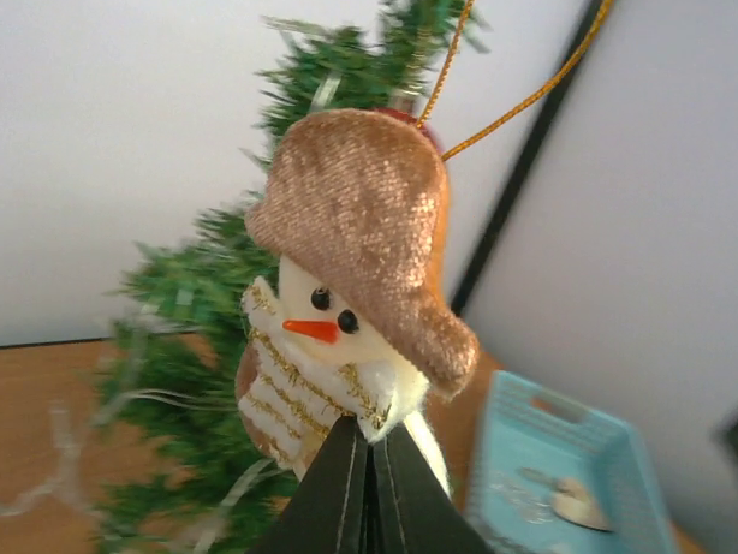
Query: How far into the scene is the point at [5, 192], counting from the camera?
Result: 0.498m from the camera.
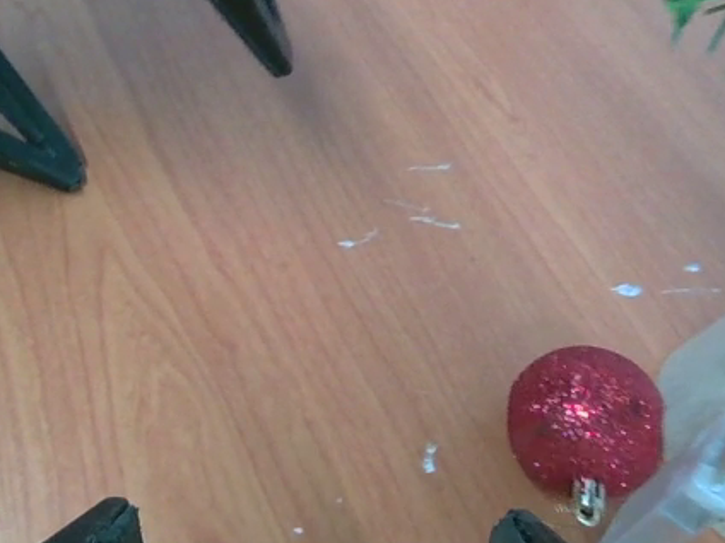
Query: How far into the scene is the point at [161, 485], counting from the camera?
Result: 0.199m from the camera.
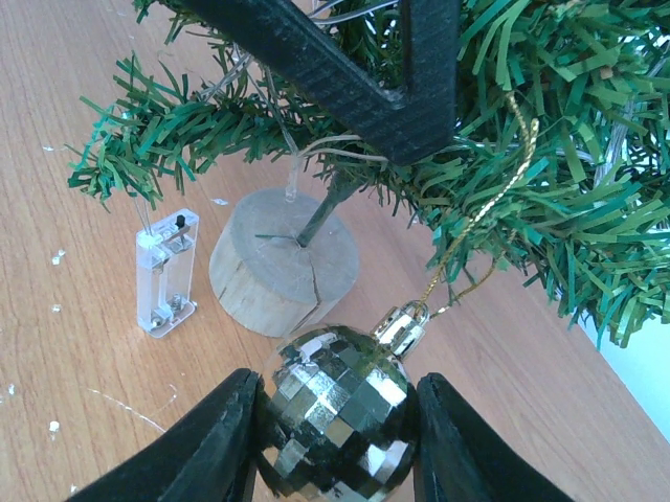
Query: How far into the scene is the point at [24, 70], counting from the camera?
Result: 0.306m from the camera.
